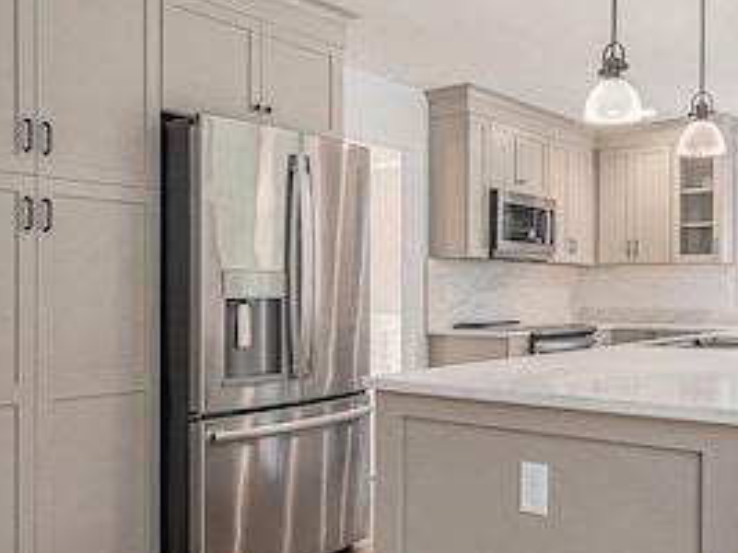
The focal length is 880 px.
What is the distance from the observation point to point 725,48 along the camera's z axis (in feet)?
14.6

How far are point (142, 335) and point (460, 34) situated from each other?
2178 mm

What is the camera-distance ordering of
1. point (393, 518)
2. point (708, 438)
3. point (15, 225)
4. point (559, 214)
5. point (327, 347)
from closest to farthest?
point (708, 438) < point (393, 518) < point (15, 225) < point (327, 347) < point (559, 214)

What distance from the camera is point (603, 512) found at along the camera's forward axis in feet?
6.01

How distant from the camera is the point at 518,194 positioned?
5.76 metres

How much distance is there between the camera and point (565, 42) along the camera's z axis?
4452mm

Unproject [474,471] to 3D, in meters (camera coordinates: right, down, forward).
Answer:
(0.26, 0.47, 2.08)

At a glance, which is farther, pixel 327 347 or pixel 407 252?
pixel 407 252

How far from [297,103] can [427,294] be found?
6.49 ft

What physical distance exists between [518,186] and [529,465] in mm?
4047

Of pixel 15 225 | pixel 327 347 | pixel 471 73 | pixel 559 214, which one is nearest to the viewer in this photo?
pixel 15 225

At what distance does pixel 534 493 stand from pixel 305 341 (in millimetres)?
1781

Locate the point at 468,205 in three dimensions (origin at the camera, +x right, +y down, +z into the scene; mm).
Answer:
(634, -435, 5414)

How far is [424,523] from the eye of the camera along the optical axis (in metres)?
2.17

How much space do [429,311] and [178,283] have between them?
8.19ft

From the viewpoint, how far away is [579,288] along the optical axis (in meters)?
7.12

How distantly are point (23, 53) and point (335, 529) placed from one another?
217 cm

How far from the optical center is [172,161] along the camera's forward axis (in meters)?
3.37

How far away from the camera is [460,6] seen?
3952mm

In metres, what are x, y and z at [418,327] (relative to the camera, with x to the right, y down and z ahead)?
(0.33, 0.33, 5.53)

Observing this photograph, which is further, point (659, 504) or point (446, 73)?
point (446, 73)

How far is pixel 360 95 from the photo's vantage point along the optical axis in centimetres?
520

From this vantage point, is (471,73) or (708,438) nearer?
(708,438)
